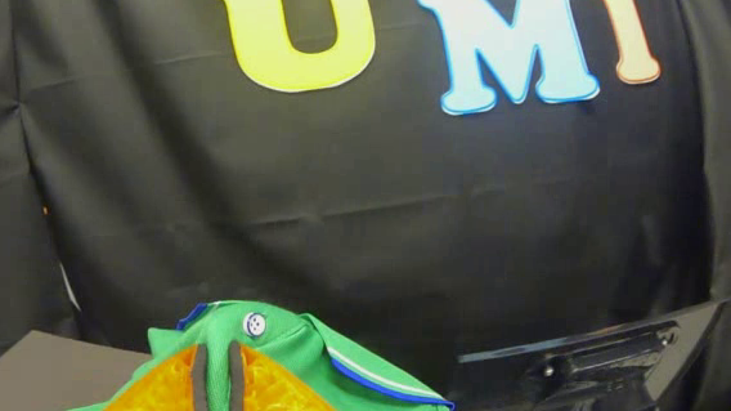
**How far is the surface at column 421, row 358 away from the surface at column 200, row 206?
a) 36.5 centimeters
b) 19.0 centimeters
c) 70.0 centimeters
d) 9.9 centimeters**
c)

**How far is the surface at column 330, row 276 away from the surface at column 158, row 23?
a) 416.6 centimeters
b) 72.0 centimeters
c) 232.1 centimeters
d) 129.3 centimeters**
b)

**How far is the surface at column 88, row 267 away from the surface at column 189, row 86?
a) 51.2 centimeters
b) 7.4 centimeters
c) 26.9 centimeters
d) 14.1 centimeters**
a)

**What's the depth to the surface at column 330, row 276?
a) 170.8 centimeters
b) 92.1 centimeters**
b)

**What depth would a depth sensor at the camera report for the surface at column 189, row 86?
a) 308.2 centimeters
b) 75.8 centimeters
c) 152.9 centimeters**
b)

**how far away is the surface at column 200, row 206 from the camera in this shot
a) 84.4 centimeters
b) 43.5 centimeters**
a)

